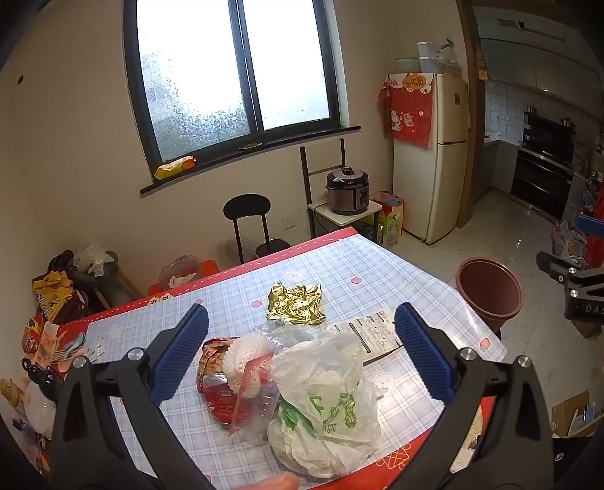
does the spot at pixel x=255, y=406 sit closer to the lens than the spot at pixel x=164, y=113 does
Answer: yes
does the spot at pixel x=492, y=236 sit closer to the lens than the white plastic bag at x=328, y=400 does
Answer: no
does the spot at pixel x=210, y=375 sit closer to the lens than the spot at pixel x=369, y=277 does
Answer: yes
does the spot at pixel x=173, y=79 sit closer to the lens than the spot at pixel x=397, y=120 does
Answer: yes
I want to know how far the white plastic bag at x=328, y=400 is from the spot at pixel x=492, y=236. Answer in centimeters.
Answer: about 231.2cm
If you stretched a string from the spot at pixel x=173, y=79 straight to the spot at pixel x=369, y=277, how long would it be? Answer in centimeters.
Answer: about 144.0cm
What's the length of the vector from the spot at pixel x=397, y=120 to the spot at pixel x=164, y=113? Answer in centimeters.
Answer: about 161.1cm
